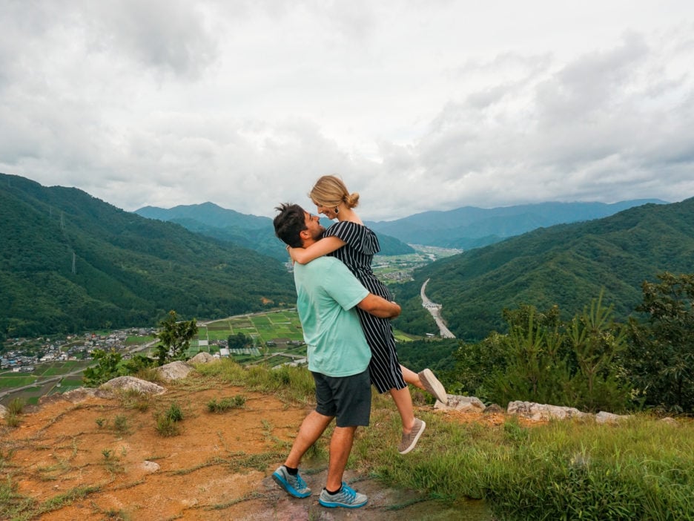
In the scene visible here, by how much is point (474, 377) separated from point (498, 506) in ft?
42.7

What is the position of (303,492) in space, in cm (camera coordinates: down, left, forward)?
(164, 31, 262)

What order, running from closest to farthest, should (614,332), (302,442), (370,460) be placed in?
(302,442) < (370,460) < (614,332)

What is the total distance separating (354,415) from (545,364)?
4.44 metres

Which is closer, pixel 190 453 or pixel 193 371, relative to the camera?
pixel 190 453

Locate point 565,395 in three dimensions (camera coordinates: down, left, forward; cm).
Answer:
(191, -308, 534)

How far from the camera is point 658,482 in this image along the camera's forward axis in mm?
1909

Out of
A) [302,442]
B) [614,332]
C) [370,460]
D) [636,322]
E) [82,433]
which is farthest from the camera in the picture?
[614,332]

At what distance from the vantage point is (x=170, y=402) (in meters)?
4.88

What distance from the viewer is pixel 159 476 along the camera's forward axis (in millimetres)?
3047

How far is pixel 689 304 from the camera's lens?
279 inches

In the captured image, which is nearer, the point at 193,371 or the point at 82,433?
the point at 82,433

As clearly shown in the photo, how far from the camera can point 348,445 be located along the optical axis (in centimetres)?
245

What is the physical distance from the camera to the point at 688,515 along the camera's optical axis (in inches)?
64.9

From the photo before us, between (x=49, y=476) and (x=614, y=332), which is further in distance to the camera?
(x=614, y=332)

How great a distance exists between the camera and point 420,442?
11.7 ft

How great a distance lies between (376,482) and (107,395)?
4.05 m

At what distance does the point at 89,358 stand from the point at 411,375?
59.0 m

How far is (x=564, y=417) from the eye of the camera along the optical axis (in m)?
4.46

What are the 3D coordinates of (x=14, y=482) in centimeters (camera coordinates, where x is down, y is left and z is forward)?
(173, 261, 284)

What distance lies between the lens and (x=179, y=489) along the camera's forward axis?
9.31 feet

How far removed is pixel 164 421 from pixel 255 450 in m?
1.16

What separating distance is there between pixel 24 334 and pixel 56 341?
5539 mm
